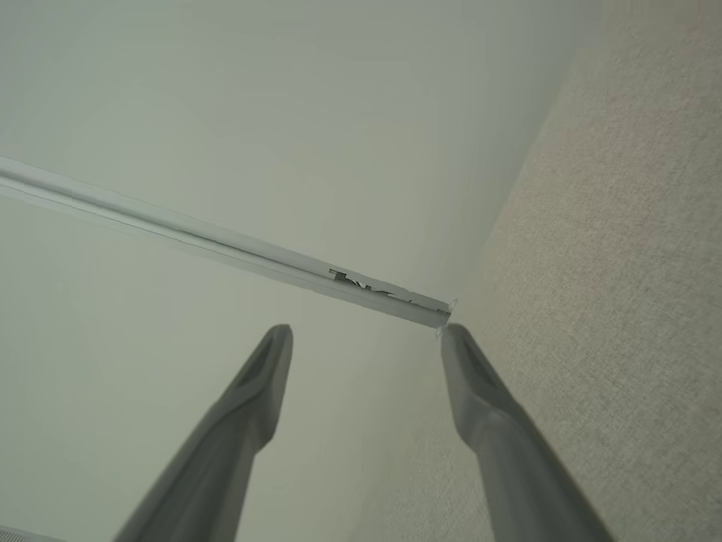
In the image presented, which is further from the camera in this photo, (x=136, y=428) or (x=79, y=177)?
(x=136, y=428)

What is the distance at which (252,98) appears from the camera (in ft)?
2.143

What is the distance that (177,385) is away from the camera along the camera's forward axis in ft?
2.708

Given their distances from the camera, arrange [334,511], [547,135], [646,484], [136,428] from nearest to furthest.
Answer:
[646,484] → [547,135] → [136,428] → [334,511]

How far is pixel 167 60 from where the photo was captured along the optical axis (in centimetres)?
63.0

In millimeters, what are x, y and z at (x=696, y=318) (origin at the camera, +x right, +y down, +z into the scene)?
(147, 21, 158)

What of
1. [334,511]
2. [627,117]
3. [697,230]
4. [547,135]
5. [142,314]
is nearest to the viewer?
[697,230]

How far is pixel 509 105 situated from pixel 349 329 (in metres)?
0.517

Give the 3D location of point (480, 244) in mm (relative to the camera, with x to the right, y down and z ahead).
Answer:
(235, -51, 742)

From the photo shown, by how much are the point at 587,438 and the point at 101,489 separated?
1188mm

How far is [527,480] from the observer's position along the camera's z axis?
6.2 centimetres

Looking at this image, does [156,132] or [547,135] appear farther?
[156,132]

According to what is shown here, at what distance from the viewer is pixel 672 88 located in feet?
0.732

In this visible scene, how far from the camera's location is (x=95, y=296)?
2.476 ft

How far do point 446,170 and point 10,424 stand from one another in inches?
45.52

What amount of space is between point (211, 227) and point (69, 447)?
694 millimetres

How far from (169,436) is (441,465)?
31.73 inches

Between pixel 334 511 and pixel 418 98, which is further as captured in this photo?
pixel 334 511

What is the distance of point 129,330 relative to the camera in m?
0.781

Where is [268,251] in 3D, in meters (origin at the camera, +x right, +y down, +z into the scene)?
(-0.185, -0.036, 0.740)

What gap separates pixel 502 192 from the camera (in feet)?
2.326

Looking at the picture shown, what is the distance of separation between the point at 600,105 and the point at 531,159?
0.330 ft

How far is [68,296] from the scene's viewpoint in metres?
0.753
